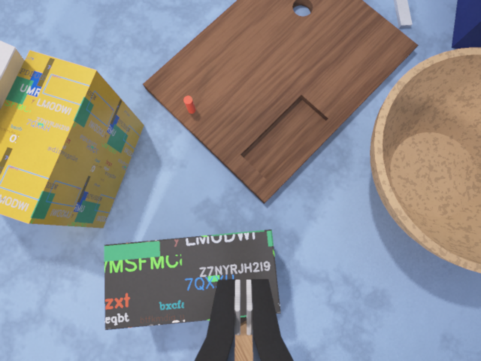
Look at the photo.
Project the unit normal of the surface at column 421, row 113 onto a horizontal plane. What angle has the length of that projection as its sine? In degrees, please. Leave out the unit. 52
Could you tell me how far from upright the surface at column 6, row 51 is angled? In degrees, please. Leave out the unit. 69
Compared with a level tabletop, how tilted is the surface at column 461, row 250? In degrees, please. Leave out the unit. 62
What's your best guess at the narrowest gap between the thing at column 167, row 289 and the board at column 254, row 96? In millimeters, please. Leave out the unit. 21
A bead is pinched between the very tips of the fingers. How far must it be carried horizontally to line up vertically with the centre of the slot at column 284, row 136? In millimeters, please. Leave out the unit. 104
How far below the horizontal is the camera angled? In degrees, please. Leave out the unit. 80
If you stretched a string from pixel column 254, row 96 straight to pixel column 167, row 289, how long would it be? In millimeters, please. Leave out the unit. 157
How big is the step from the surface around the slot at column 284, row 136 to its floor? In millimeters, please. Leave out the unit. 6
